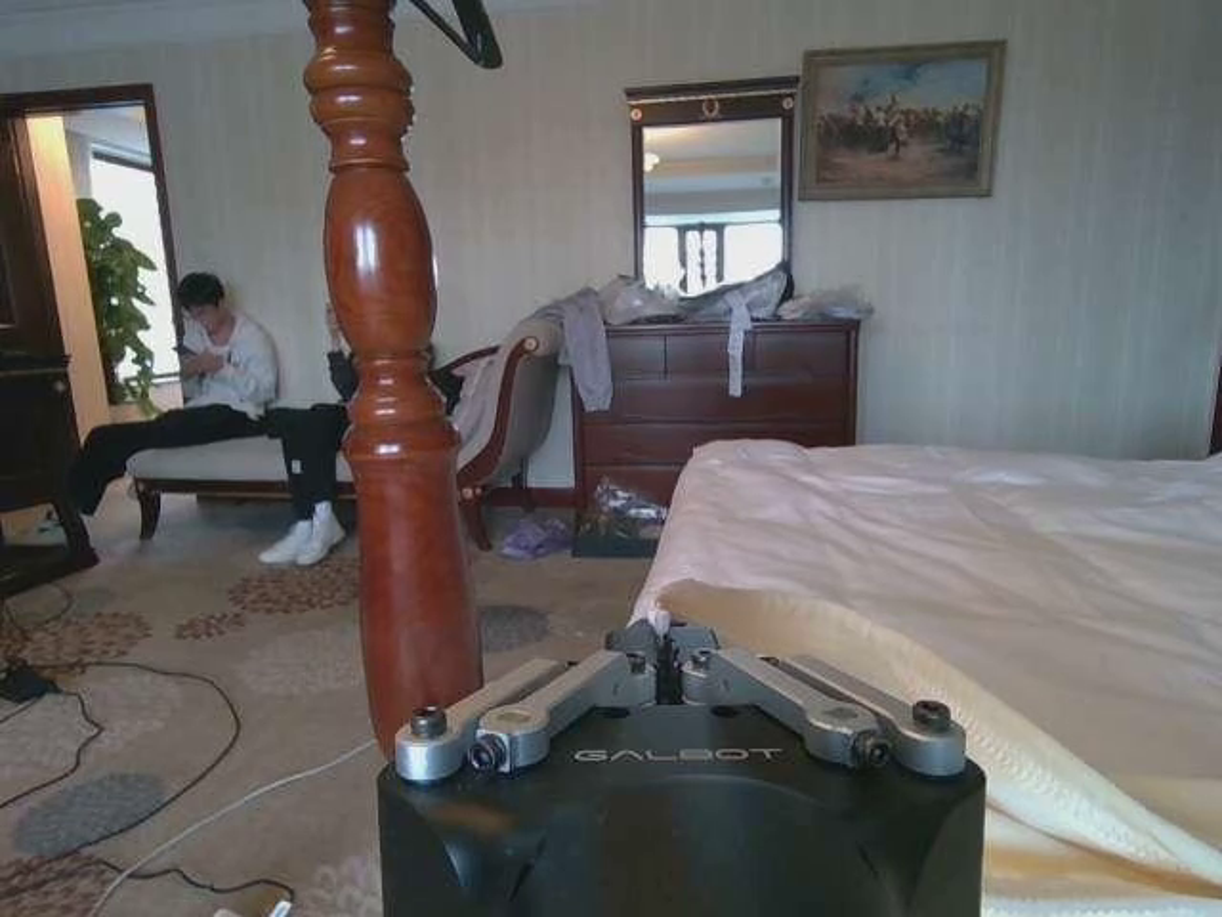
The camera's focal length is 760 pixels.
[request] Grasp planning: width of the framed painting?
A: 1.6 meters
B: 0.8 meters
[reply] B
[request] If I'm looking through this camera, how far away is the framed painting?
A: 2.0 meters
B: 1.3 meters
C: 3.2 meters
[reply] C
